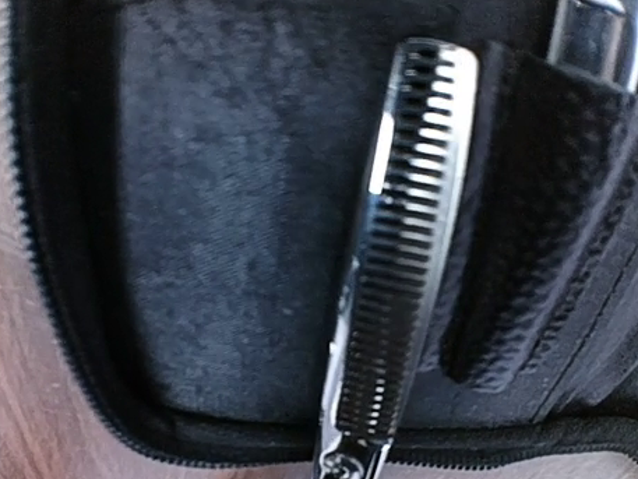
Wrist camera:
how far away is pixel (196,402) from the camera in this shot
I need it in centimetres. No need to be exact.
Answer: 8 centimetres
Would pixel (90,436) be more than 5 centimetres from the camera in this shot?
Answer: yes
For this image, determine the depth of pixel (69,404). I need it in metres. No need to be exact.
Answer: 0.09 metres
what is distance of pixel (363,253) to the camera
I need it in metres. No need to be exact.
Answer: 0.06 metres
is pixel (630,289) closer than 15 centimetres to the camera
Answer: yes
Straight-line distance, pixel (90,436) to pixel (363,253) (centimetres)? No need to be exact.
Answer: 8 centimetres
